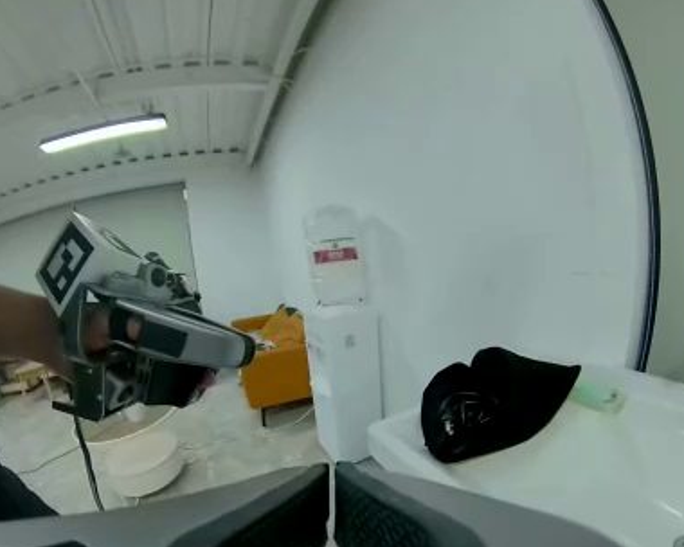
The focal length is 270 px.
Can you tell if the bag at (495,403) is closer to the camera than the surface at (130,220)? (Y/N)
Y.
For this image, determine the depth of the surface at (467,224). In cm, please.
80.0
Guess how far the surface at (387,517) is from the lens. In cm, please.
5.8
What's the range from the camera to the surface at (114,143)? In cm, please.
256.6
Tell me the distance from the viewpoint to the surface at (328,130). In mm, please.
1618
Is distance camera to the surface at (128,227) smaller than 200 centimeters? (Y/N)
N.
